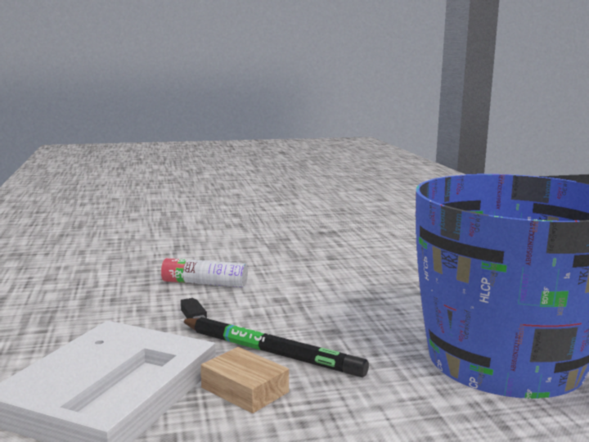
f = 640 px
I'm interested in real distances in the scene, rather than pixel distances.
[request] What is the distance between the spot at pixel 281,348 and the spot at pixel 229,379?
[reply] 6 centimeters.
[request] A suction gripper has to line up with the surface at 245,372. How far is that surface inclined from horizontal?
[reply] 0°.
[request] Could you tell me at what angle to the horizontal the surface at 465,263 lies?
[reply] 85°.
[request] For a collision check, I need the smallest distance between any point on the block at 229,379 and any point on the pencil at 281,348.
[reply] 2 centimeters.
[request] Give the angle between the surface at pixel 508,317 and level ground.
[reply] 82°.
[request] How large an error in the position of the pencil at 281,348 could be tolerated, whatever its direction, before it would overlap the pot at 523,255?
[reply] 4 centimeters.
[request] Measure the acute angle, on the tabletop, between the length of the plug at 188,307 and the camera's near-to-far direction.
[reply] 25°.
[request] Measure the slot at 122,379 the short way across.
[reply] 2 centimeters.
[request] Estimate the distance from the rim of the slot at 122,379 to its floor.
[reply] 1 centimeter.
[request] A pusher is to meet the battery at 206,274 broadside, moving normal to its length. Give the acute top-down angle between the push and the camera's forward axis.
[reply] 11°.
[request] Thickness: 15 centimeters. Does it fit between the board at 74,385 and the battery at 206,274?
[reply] No.
